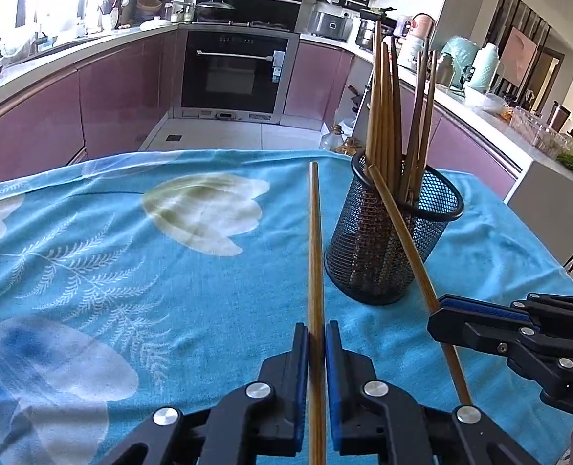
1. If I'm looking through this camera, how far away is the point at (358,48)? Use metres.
about 1.663 m
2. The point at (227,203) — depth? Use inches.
about 11.7 in
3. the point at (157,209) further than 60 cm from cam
nope
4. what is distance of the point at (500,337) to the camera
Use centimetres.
about 10.3 cm
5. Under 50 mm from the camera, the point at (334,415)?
nope
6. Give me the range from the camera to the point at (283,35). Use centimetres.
about 186.4 cm
